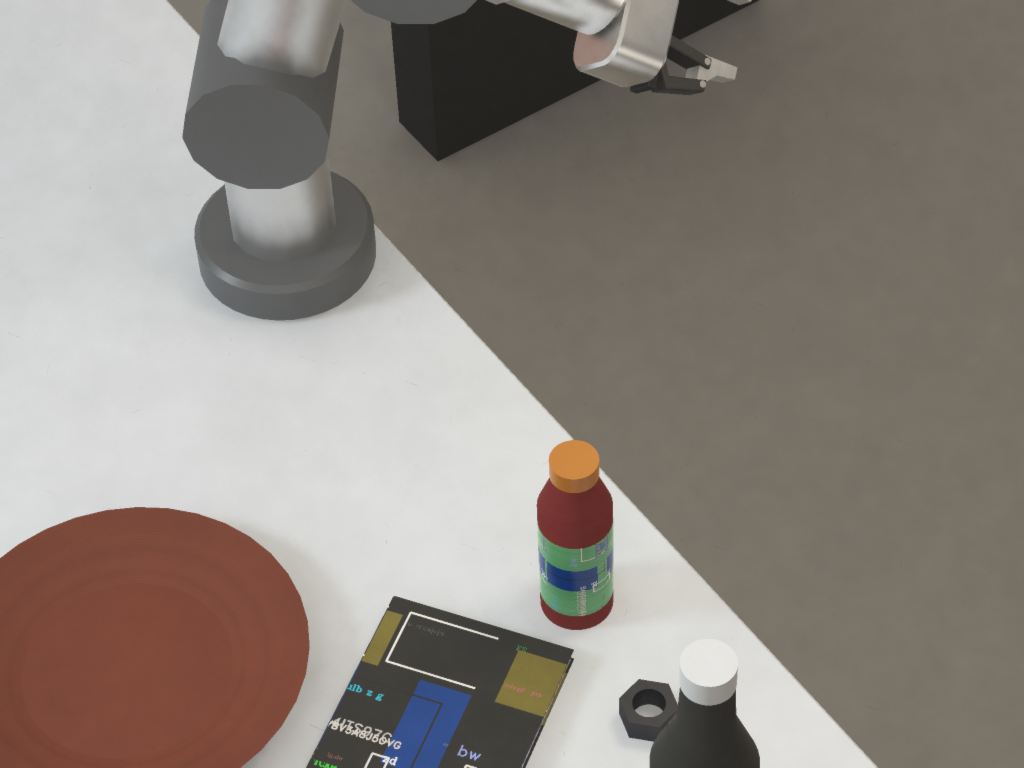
Estimate the camera's range to the bottle seen at (575, 539).
Answer: I'd estimate 1.63 metres.
Relative to the camera, is the plate seen at (145, 644) farther off than the surface at (458, 219)? Answer yes or no.
Answer: no
What's the camera's distance to the nut seen at (646, 697)?
Answer: Roughly 1.65 metres.
Estimate how far the bottle seen at (575, 539) lies from the surface at (521, 306) in the physical scene.
Answer: About 1.21 metres.
So how far is the plate seen at (145, 644) from the surface at (386, 647)?
Answer: approx 0.15 metres
Can you tell how far the surface at (522, 514) is from the camera?
Answer: Somewhere near 1.76 metres.
